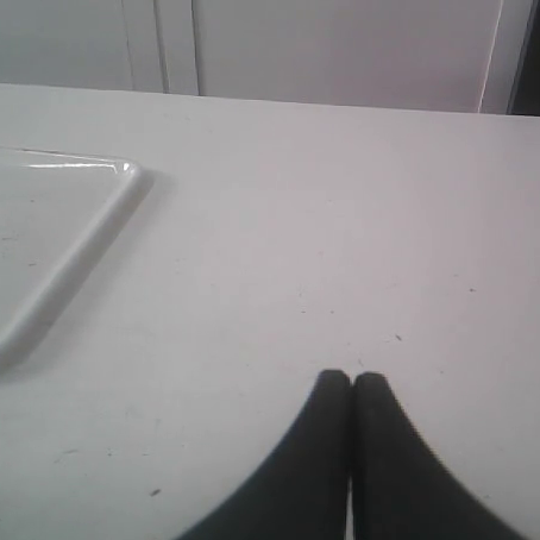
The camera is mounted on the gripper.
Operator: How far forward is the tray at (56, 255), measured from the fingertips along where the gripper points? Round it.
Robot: Roughly 30 cm ahead of the tips.
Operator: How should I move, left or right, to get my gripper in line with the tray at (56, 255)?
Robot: Left, judging by the image.
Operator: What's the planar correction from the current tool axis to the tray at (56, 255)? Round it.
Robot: Move 21 cm left and 7 cm down.
